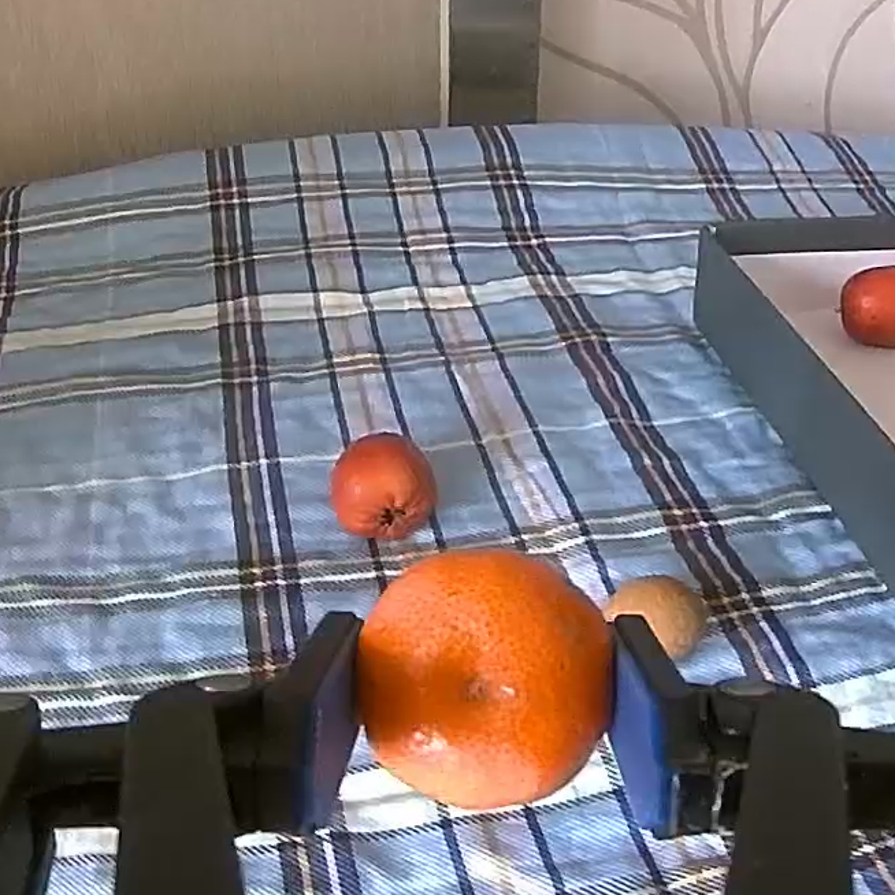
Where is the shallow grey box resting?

The grey box is resting on the plaid cloth, at the right side of the view.

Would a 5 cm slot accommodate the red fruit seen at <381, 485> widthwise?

Yes

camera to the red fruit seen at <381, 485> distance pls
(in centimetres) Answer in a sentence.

It's roughly 28.6 cm from the lens.

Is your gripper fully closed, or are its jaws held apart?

Held partly open

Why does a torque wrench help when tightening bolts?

It lets you tighten a bolt to a set torque, so that it is neither too loose nor overtightened.

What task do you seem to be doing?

Picking up and sorting fruit

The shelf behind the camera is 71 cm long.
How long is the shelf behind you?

71 cm

